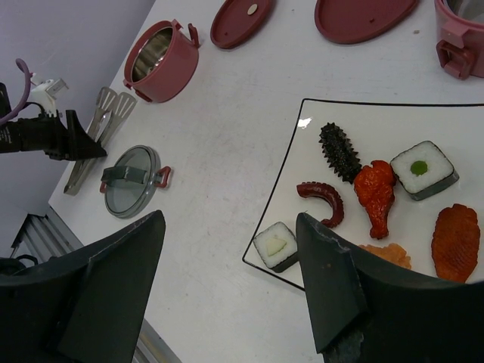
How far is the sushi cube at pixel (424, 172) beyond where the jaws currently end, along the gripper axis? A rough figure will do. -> 9 centimeters.
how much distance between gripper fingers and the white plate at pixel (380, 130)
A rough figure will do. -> 25 centimeters.
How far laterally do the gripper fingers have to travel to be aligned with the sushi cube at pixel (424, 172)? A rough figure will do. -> 17 centimeters to the right.
